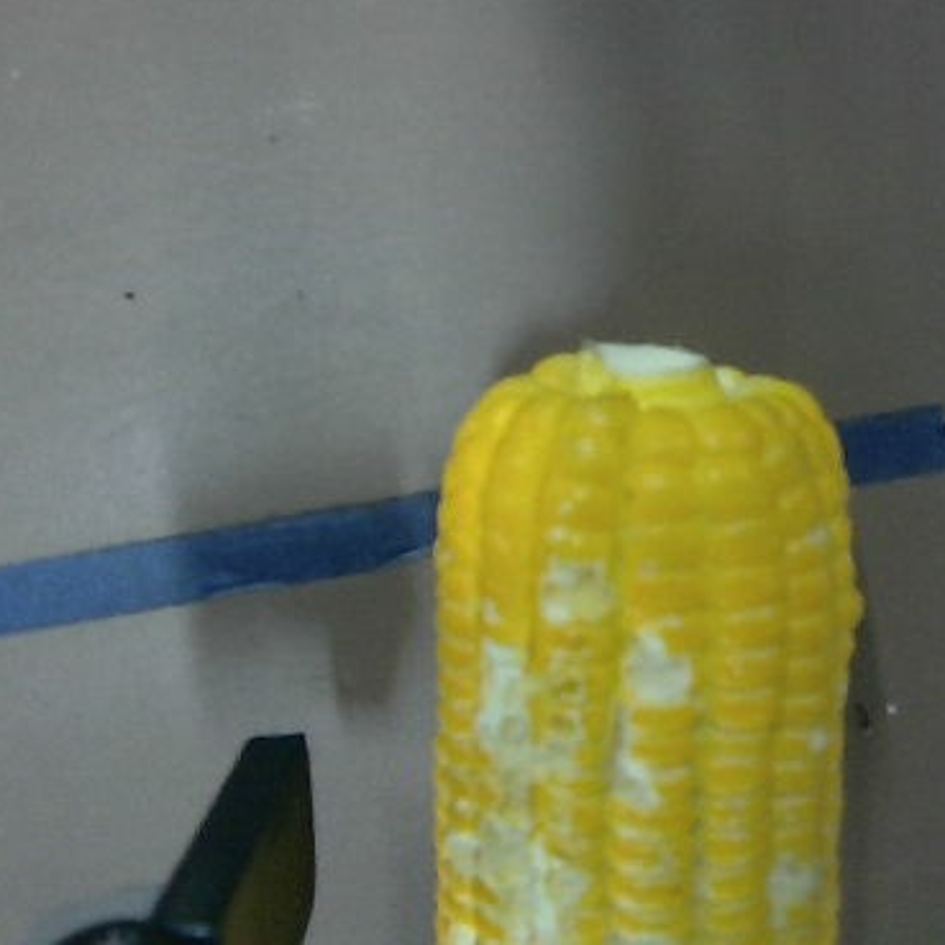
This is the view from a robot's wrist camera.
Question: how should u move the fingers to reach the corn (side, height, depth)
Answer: The TCP reaches the corn after a tool-frame translation of 4 millimetres left, 34 millimetres up and 35 millimetres back.

